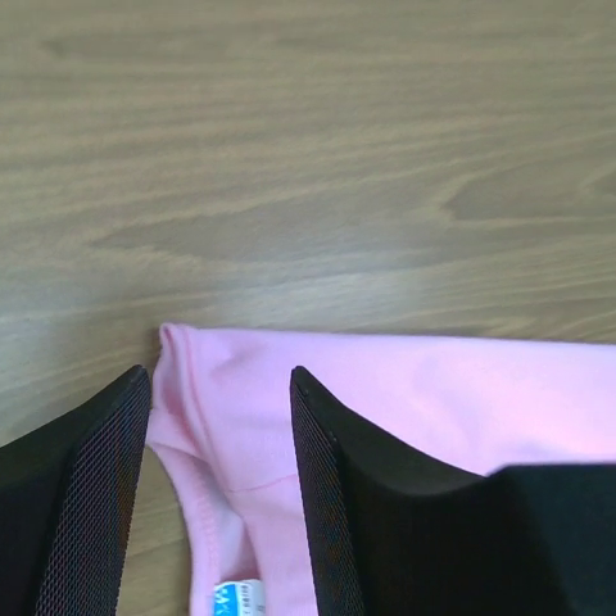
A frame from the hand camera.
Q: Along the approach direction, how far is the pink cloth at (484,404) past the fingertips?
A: Around 5.6 centimeters forward.
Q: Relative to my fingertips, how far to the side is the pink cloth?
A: 14.1 centimeters to the right, roughly.
